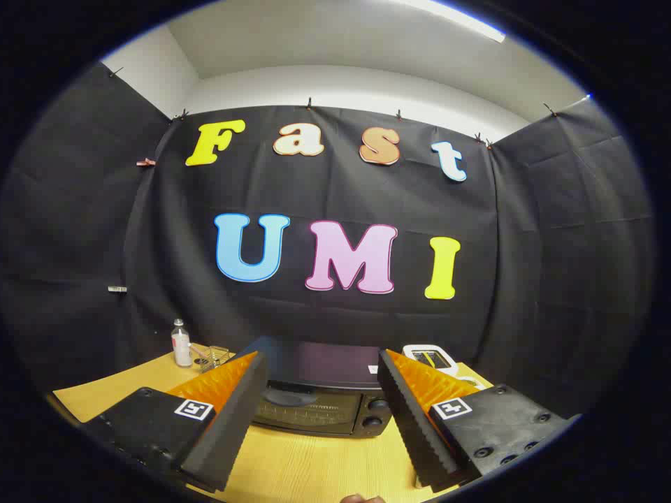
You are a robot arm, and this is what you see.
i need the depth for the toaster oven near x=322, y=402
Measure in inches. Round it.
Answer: 12 inches
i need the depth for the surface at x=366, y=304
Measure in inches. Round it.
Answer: 35 inches
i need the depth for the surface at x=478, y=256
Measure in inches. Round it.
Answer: 38 inches
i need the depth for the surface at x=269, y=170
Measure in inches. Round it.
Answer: 37 inches
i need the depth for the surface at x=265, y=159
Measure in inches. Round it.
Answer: 37 inches
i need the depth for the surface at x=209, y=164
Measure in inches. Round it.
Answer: 36 inches
